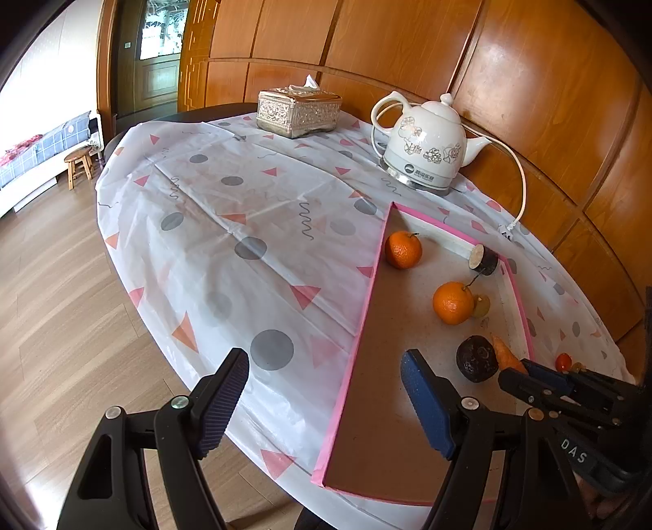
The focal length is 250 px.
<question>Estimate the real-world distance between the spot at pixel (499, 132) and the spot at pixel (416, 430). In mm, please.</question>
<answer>565 mm</answer>
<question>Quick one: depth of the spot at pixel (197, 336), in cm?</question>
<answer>17.6 cm</answer>
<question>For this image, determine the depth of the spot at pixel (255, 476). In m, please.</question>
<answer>0.482 m</answer>
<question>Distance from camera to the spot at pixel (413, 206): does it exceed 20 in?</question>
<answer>no</answer>
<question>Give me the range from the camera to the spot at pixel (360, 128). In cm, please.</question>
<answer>55.3 cm</answer>
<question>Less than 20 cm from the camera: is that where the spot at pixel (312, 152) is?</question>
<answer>no</answer>
